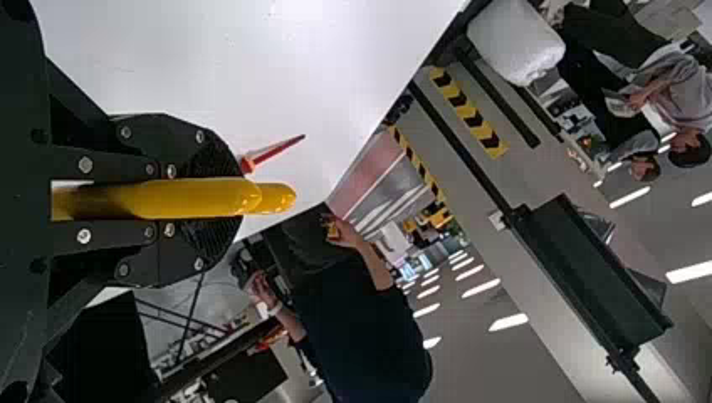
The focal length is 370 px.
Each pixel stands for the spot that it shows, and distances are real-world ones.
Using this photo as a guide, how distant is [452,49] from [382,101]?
207.1 centimetres

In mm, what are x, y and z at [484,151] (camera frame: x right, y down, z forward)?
(910, -340, 2582)

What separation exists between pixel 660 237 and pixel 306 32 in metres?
5.878

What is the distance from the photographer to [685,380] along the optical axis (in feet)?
6.976

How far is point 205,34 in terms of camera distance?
318 mm

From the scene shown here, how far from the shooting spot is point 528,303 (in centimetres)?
270.3

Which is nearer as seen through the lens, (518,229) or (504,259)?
(518,229)

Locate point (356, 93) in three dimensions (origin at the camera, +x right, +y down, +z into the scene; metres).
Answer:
(0.001, -0.169, 0.577)

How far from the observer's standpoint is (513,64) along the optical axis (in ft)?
7.252

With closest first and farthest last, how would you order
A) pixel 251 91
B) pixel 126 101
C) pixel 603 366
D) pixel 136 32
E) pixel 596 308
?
pixel 136 32 < pixel 126 101 < pixel 251 91 < pixel 596 308 < pixel 603 366

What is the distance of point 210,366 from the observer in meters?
1.492

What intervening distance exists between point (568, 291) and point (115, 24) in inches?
73.43

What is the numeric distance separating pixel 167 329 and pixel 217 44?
500.0 cm

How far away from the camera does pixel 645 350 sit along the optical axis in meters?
2.191

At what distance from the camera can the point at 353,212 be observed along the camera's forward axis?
588.5cm

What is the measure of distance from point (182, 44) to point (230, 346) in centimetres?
153.1

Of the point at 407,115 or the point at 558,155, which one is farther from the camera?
the point at 407,115

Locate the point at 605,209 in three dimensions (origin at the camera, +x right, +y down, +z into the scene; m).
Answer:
(1.794, 0.067, 2.601)

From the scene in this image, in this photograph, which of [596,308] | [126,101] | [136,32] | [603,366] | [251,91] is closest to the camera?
[136,32]

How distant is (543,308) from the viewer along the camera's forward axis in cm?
263.5

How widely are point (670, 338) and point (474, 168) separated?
1.813 meters

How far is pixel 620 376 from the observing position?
2411mm

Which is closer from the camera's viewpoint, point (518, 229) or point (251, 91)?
point (251, 91)
